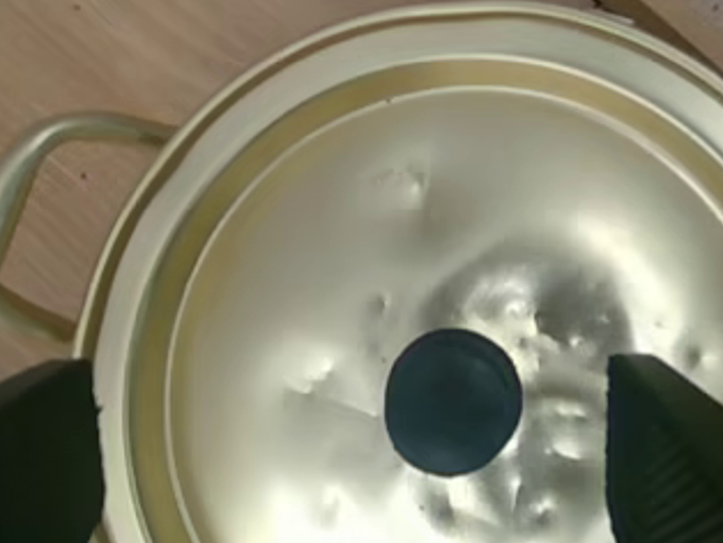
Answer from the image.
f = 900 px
How far is point column 528, row 42 located from point column 364, row 463? Report lengths in cm.

9.5

If I drew a straight line from point column 134, row 56 to point column 445, row 72, how long would it be? Report lengths in cm.

12.9

is point column 162, row 406 behind point column 134, row 56 depth-wise

Nope.

